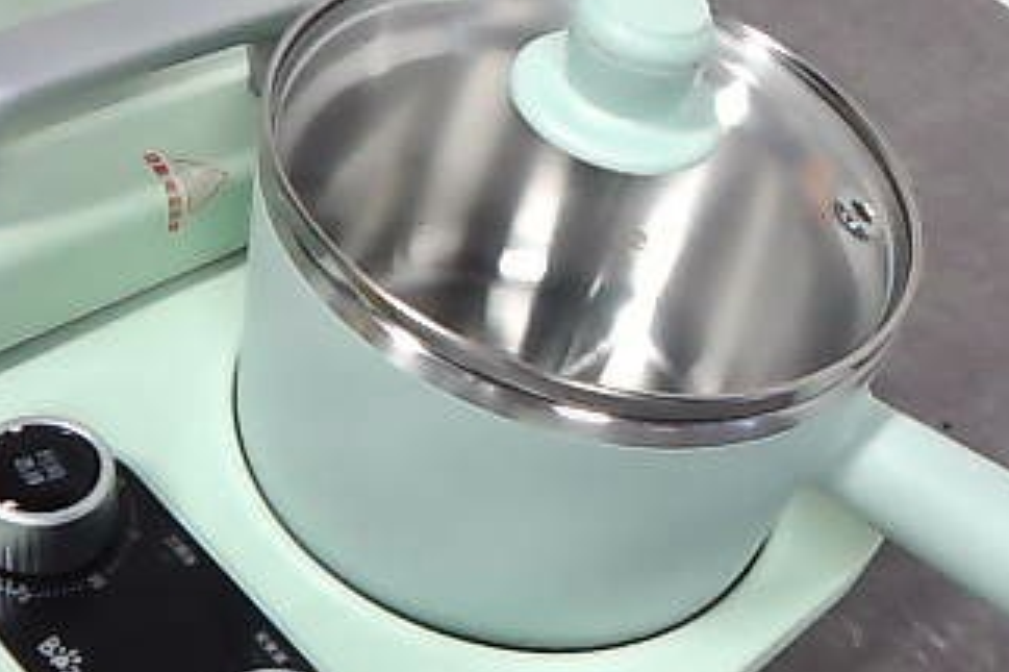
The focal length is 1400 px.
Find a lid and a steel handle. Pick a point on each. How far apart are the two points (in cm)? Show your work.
Lid: pixel (598, 210), depth: about 32.4 cm
Steel handle: pixel (48, 70), depth: about 33.4 cm
Difference in the image plane: about 13.4 cm
Depth difference = 33.4 - 32.4 = 1.0 cm
Distance = sqrt(difference in the image plane^2 + depth difference^2) = sqrt(13.4^2 + 1.0^2) = 13.4 cm
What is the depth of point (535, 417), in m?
0.280
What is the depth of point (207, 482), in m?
0.357
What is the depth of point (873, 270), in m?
0.327
